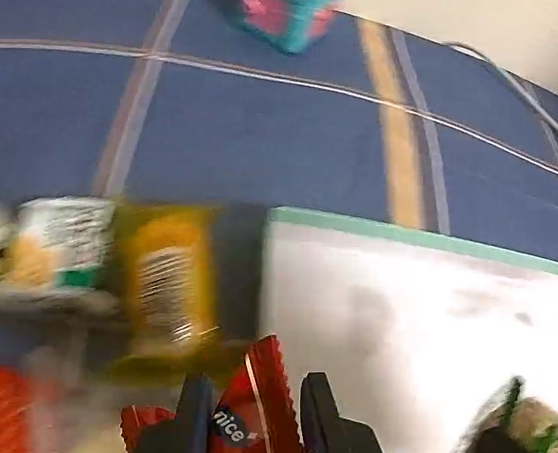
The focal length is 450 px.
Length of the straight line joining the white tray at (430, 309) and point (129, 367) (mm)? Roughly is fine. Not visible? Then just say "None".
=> 193 millimeters
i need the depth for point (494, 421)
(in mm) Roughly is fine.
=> 149 millimeters
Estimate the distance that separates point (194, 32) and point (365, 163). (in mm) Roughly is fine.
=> 194 millimeters
